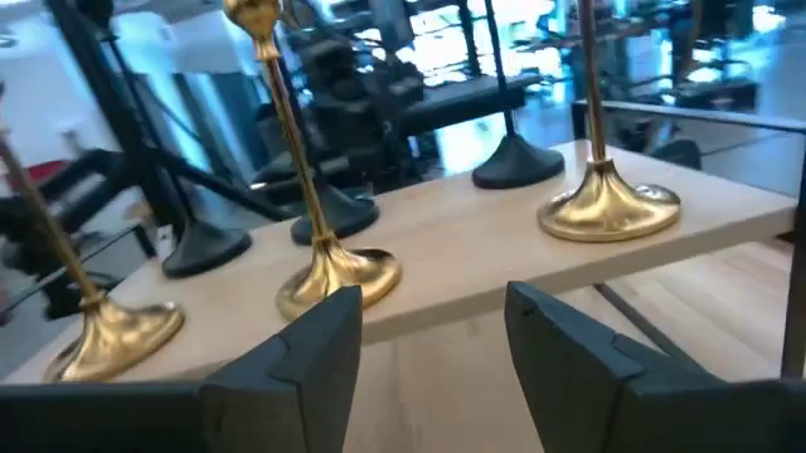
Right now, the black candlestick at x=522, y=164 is 218 mm from the gripper tips.
